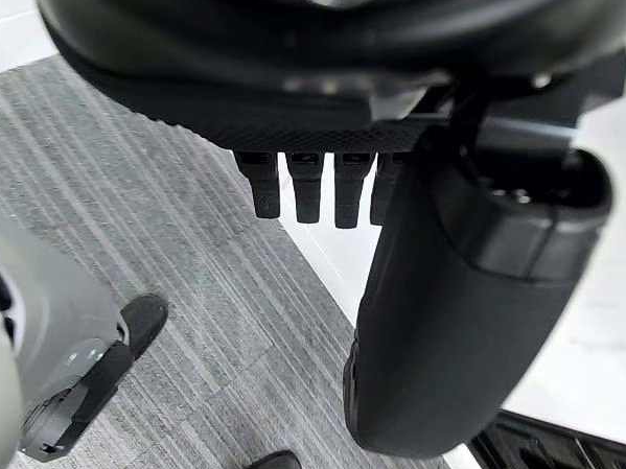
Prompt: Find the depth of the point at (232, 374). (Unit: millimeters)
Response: 556 mm

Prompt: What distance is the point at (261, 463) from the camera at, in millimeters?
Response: 534 mm

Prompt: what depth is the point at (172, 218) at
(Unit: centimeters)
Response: 57.7 cm

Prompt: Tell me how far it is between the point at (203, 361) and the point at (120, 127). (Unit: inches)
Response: 17.3 in

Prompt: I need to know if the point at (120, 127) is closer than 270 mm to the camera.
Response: No

